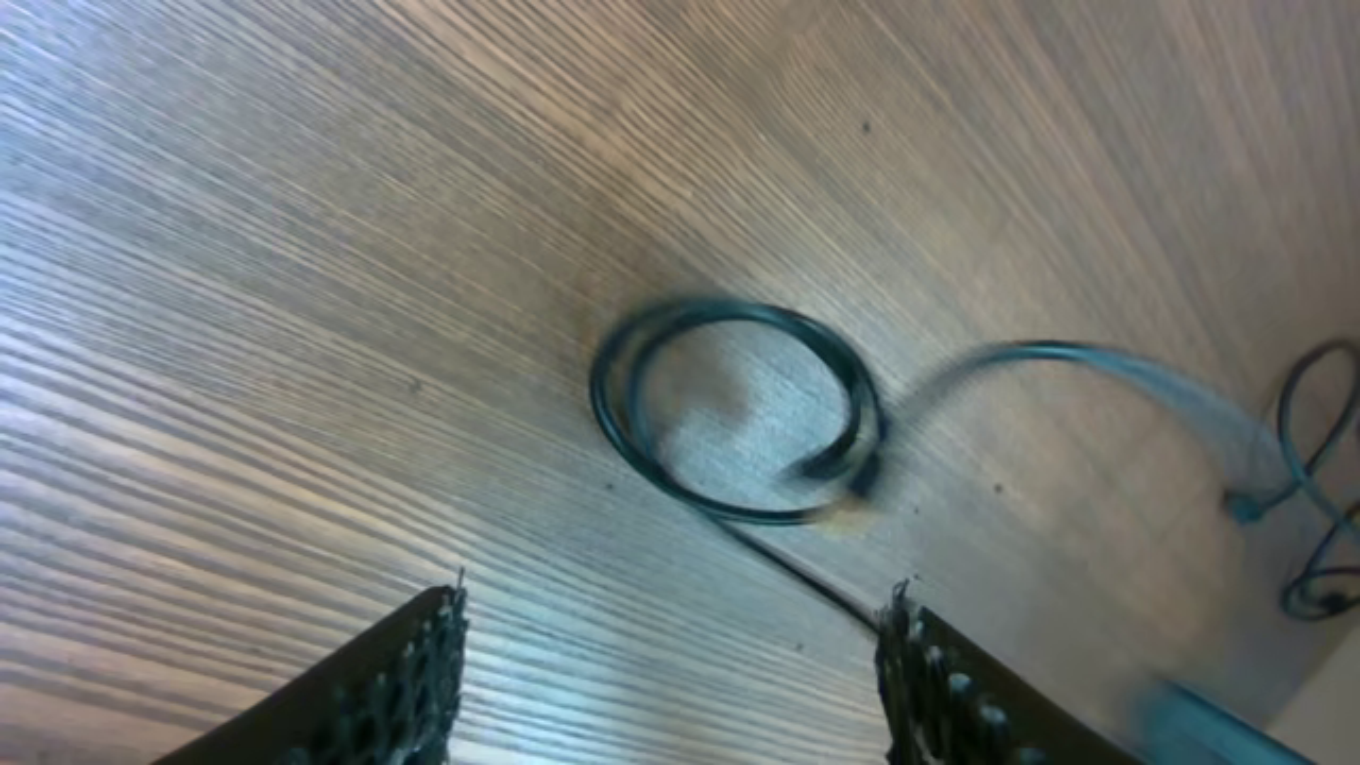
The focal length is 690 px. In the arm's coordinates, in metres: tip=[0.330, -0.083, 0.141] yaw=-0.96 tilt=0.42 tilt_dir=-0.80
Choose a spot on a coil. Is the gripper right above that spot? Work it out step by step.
Coil: pixel (732, 409)
Going straight down, the gripper lands at: (487, 320)
Gap right in the image ≈ 0.094 m
Gap up in the image ≈ -0.049 m
Image right, in the arm's axes = (cos(yaw), sin(yaw)) = (cos(-0.96), sin(-0.96)) = (0.574, -0.819)
Image up, in the arm's axes = (-sin(yaw), cos(yaw)) = (0.819, 0.574)
Move = gap right · image right + gap up · image up = 0.094 · (0.574, -0.819) + (-0.049) · (0.819, 0.574) = (0.014, -0.105) m
Goal = tip + move = (0.330, -0.083) + (0.014, -0.105) = (0.344, -0.188) m
Length of the move = √(0.014² + (-0.105)²) = 0.106 m
Lined up (within 0.02 m)? 0.106 ≥ 0.02, so no
